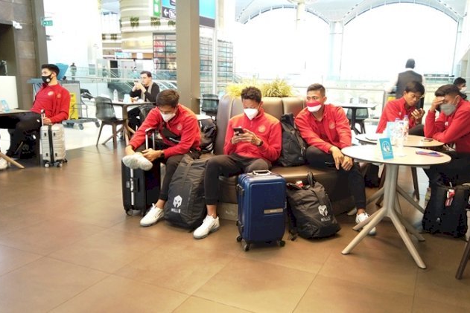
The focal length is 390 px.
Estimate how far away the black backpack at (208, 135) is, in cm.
432.4
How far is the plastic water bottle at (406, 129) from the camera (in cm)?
346.4
